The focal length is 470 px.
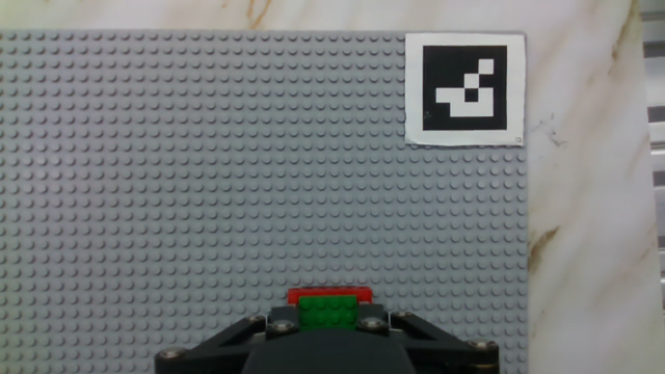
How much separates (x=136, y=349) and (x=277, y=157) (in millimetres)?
138

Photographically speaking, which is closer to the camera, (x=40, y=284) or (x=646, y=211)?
(x=40, y=284)

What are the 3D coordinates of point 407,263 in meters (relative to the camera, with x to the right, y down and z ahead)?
(0.043, 0.048, 0.281)

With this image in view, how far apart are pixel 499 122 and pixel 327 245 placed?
0.126m

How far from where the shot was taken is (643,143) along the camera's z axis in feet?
0.945

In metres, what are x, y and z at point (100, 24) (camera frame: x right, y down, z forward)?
(-0.135, -0.091, 0.271)

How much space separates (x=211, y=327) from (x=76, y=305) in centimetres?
7.8

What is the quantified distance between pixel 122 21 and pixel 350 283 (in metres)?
0.202

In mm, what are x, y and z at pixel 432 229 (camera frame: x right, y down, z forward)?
(58, 28, 281)

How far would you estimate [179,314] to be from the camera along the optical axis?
0.274 metres

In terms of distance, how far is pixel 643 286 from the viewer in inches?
11.40

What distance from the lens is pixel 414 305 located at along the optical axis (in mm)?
279

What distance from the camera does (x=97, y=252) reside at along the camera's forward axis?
27.0 cm

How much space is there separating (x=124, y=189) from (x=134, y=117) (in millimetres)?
42

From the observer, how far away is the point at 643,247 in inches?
11.38

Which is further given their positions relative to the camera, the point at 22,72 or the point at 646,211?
the point at 646,211

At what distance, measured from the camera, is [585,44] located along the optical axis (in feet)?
0.934

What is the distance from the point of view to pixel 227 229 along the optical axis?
0.897 feet

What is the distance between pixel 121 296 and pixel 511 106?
25.5 cm

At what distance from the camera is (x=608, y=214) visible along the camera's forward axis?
0.943 ft
